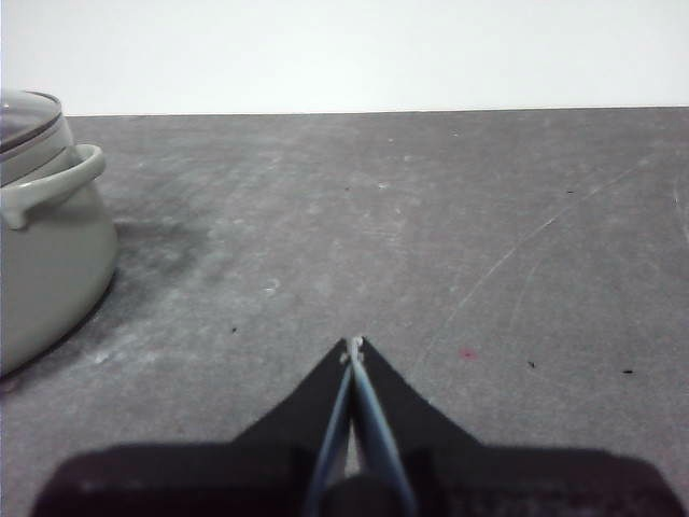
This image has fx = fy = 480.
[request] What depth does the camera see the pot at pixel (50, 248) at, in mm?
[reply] The camera is 301 mm from the pot at pixel (50, 248).
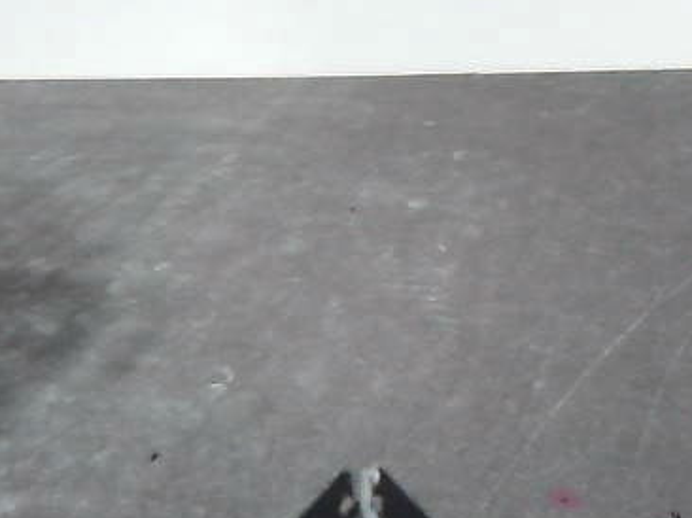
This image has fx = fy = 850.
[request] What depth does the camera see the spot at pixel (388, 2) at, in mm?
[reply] The camera is 759 mm from the spot at pixel (388, 2).
